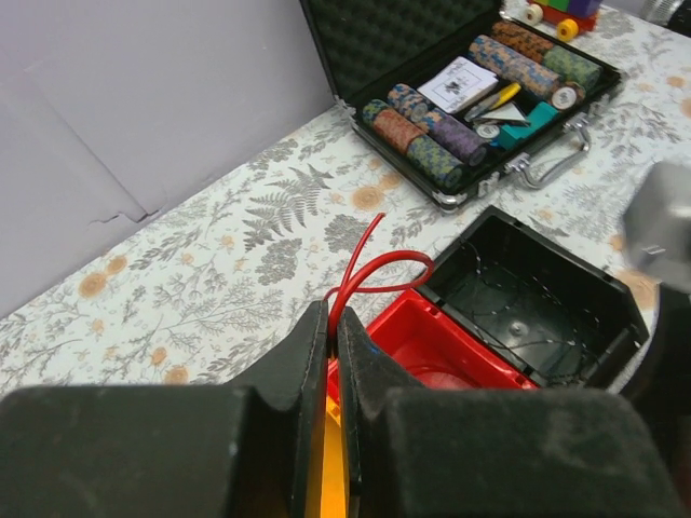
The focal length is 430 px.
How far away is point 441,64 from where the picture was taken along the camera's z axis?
1.998 feet

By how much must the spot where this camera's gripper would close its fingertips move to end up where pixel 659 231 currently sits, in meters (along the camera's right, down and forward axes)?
(0.091, -0.027, -0.033)

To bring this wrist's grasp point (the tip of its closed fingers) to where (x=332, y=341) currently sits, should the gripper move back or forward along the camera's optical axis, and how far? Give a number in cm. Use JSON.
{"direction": "back", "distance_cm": 2.1}

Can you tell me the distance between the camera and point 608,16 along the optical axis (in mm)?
636

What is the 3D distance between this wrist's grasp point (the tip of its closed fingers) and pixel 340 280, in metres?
0.35

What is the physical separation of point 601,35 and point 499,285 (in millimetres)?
454

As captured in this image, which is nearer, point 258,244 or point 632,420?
point 632,420

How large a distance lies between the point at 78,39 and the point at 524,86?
0.53 metres

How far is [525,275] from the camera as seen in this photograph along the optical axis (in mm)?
439

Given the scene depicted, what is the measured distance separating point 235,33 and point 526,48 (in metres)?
0.39

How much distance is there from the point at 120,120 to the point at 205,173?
0.14 meters

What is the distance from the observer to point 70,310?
555 mm

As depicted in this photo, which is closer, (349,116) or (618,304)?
(618,304)

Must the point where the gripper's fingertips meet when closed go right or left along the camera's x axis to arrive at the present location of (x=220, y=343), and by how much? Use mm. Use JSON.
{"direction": "left", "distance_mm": 133}

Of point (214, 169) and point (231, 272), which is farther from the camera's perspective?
point (214, 169)

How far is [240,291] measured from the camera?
51.8 centimetres

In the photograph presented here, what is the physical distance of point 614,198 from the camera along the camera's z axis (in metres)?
0.48

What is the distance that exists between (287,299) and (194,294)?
0.405ft

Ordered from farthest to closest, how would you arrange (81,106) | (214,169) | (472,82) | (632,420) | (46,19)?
1. (214,169)
2. (472,82)
3. (81,106)
4. (46,19)
5. (632,420)

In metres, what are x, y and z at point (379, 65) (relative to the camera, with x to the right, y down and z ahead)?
(0.059, -0.275, 0.587)

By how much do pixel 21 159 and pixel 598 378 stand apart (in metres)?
0.62

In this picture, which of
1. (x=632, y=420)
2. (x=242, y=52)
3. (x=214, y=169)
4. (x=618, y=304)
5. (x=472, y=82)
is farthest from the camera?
(x=214, y=169)

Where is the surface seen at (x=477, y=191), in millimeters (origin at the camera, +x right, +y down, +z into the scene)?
(166, -84, 498)

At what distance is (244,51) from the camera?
534 millimetres

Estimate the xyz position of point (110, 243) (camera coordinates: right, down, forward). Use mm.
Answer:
(-322, -28, 599)

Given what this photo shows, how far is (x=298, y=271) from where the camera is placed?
517 millimetres

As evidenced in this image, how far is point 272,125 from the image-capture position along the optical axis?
2.068 ft
